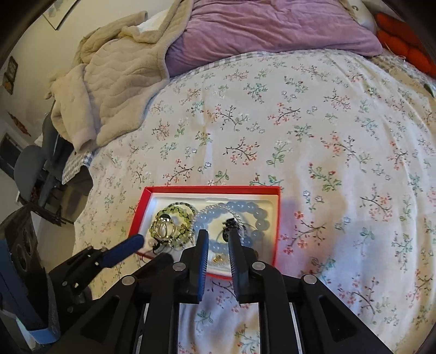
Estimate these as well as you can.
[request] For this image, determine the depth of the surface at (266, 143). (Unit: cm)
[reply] It's roughly 24.3 cm from the lens.
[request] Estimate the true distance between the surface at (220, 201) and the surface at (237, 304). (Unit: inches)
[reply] About 4.9 in, straight-line.
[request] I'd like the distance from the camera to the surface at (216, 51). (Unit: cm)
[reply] The camera is 39.7 cm from the surface at (216, 51).
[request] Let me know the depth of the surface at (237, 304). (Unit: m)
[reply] 0.163 m, roughly.
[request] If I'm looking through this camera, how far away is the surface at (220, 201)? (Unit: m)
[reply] I'd say 0.190 m.
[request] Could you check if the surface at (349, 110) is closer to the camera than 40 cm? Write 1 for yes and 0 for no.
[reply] 1
